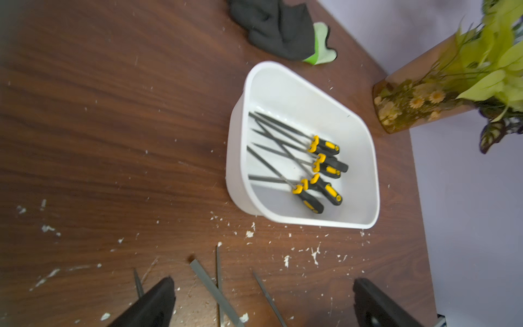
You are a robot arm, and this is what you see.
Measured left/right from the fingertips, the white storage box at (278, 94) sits 22 millimeters to the right.
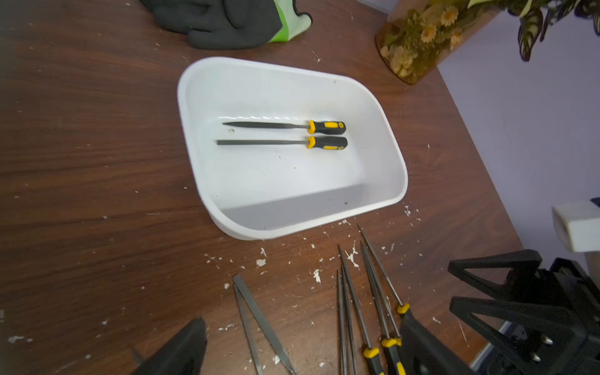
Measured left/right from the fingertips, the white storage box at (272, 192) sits 34 millimeters to the left.
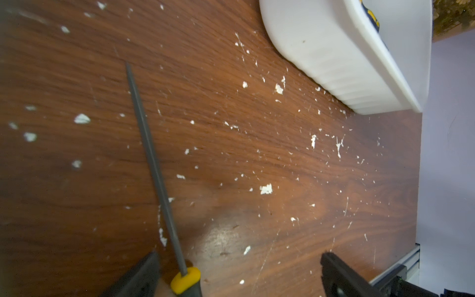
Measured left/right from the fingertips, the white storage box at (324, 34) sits 59 millimeters to the right.
